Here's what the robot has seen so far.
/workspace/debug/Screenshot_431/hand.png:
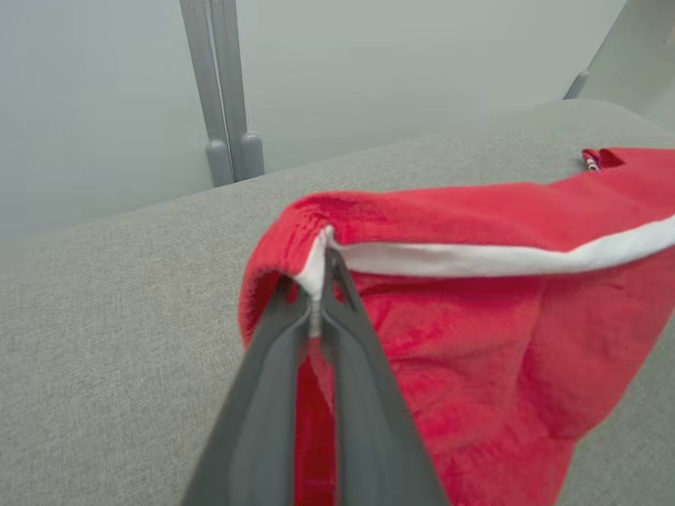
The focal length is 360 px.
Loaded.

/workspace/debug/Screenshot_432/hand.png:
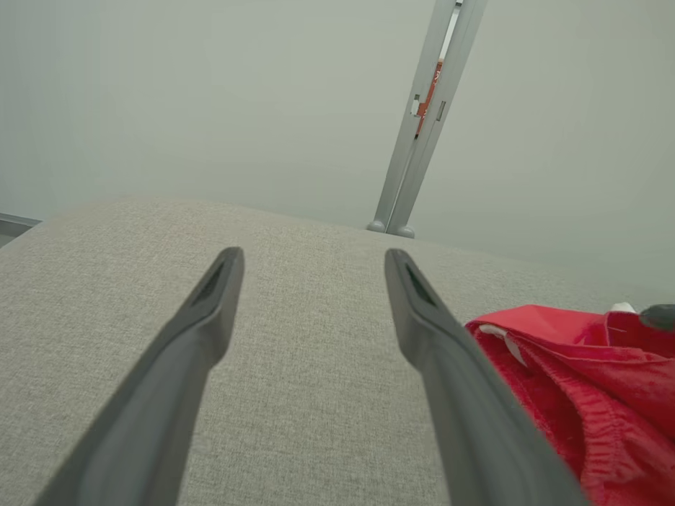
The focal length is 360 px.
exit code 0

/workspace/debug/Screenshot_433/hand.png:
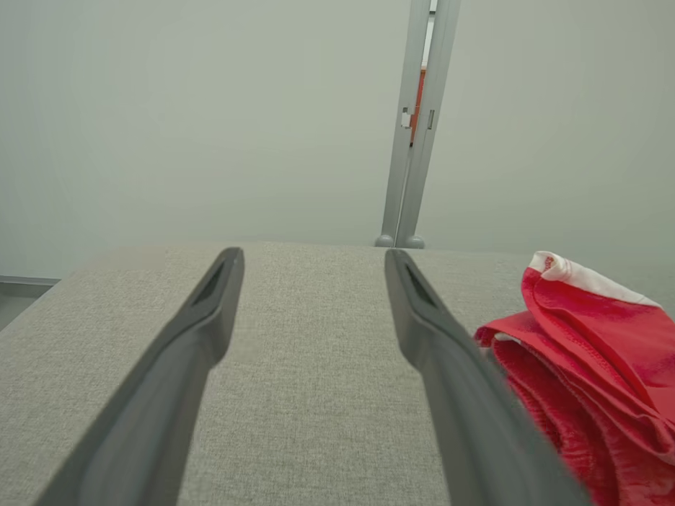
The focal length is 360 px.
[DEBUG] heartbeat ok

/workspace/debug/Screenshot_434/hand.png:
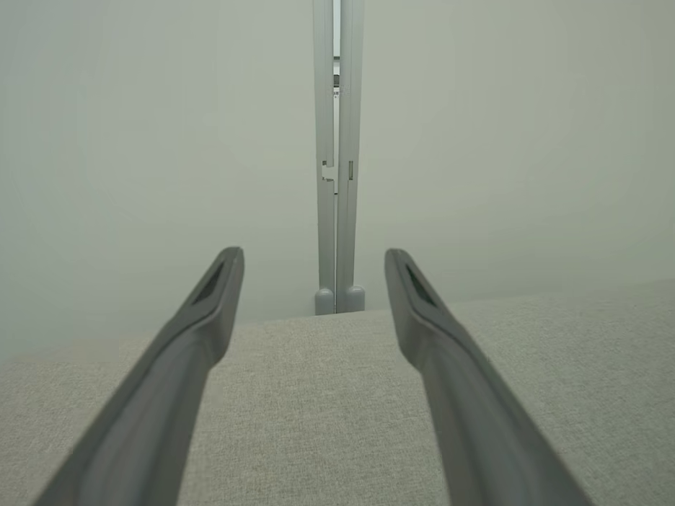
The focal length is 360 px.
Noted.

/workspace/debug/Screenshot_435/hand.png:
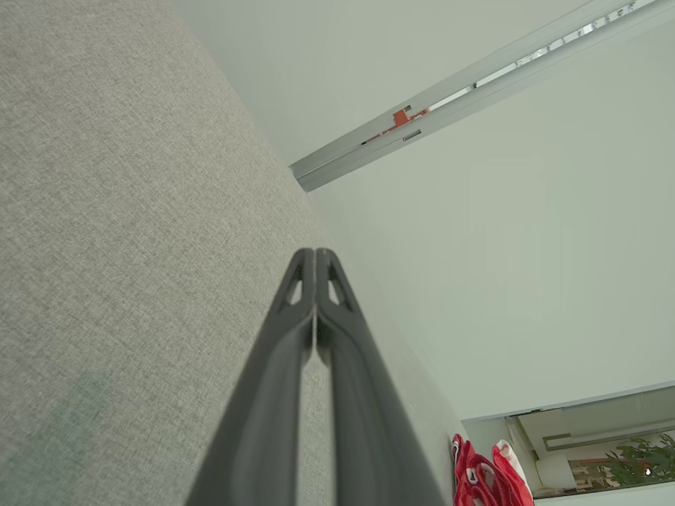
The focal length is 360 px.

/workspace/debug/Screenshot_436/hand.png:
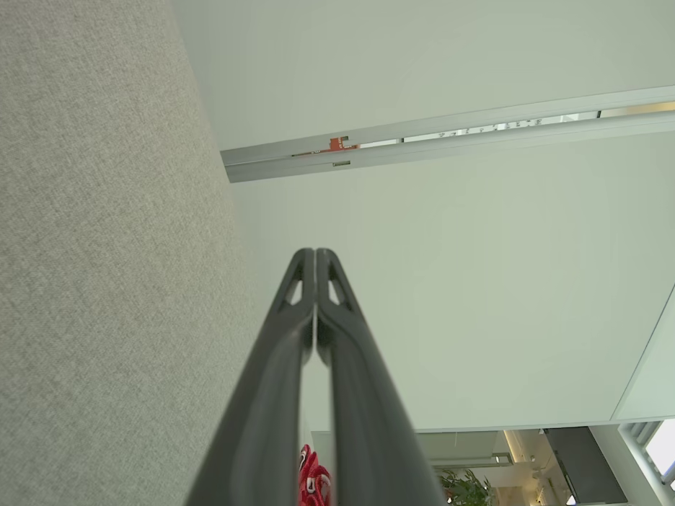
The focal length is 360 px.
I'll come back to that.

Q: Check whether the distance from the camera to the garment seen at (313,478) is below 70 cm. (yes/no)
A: yes
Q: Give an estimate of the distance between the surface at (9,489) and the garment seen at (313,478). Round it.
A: around 48 cm
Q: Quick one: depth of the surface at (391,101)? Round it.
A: around 64 cm
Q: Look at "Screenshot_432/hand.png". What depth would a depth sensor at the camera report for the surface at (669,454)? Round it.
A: around 19 cm
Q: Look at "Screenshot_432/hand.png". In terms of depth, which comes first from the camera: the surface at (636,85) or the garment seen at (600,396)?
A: the garment seen at (600,396)
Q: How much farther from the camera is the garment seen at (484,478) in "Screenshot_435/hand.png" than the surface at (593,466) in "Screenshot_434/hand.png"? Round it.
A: 24 cm
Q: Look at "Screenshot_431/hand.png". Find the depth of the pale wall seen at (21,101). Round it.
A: around 42 cm
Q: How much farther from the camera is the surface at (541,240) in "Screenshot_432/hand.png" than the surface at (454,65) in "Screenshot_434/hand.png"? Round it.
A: 17 cm
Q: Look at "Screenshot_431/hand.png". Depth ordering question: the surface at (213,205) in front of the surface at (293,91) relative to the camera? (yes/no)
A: yes
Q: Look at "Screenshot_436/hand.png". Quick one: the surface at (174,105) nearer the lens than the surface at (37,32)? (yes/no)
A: no
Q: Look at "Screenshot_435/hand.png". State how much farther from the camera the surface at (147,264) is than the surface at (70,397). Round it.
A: around 5 cm
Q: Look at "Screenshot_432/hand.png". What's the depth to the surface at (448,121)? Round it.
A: around 66 cm
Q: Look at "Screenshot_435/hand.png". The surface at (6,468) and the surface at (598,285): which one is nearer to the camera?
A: the surface at (6,468)
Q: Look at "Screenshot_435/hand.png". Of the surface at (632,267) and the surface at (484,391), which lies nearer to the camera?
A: the surface at (632,267)
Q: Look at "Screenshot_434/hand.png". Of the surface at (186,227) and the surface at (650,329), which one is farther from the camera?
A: the surface at (186,227)
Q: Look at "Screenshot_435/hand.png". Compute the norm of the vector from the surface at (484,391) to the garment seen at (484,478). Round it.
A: around 66 cm
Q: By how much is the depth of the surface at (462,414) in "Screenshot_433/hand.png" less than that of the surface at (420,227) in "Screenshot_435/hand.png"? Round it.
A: 72 cm
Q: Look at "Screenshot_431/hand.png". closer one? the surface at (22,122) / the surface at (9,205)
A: the surface at (22,122)
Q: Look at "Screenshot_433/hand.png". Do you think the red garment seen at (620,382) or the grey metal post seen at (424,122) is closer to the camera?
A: the red garment
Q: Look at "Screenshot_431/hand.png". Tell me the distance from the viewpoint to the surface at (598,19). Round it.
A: around 83 cm
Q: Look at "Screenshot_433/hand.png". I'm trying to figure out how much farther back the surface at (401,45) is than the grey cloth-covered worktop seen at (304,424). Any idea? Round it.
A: around 37 cm
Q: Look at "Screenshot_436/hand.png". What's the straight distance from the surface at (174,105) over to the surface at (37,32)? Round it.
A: around 13 cm
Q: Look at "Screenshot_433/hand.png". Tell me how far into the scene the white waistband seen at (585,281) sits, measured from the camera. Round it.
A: around 26 cm
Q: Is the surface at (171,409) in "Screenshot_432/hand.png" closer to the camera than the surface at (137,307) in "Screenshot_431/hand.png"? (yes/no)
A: yes
